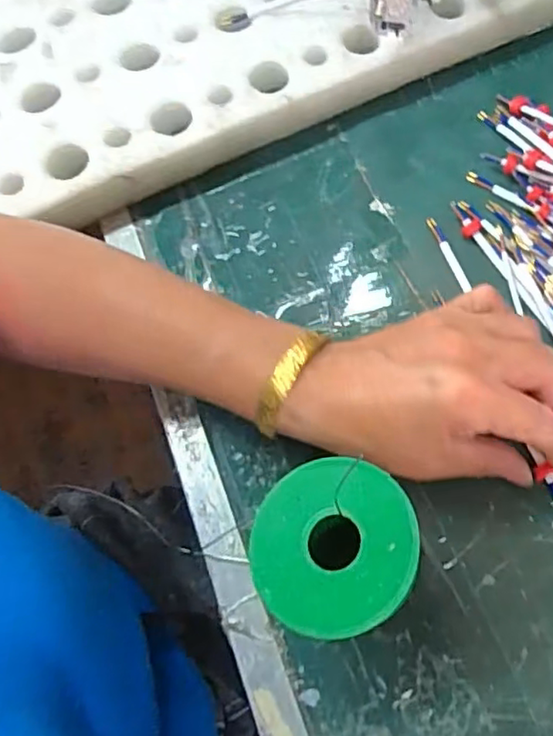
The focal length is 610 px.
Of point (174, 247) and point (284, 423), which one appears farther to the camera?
point (174, 247)

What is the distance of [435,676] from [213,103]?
358 mm

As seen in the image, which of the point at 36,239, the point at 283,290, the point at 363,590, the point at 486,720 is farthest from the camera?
the point at 283,290

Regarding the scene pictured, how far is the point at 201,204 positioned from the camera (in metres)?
0.416

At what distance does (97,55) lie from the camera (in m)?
0.434

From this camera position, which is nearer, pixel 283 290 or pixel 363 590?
pixel 363 590

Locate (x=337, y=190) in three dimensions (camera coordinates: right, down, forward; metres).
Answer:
(0.044, -0.121, 0.400)

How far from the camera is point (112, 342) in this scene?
12.66 inches

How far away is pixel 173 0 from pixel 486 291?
1.056ft

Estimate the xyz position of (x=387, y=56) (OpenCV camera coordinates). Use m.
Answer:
(0.078, -0.217, 0.394)

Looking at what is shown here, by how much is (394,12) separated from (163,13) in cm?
16.9

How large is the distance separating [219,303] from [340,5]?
0.245 metres

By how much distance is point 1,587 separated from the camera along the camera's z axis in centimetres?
28.9

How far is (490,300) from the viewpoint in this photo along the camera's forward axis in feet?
0.973

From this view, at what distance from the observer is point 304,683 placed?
30.8 cm

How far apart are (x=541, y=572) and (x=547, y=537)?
17 mm

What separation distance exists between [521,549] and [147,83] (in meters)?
0.372

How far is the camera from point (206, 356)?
307 mm

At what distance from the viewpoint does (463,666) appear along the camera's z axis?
291mm

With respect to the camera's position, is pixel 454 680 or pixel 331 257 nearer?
pixel 454 680

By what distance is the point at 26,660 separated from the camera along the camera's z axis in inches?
11.10

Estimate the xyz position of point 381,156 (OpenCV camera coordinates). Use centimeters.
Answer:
(7.5, -14.8, 40.2)

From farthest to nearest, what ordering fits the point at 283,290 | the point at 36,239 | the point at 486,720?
1. the point at 283,290
2. the point at 36,239
3. the point at 486,720
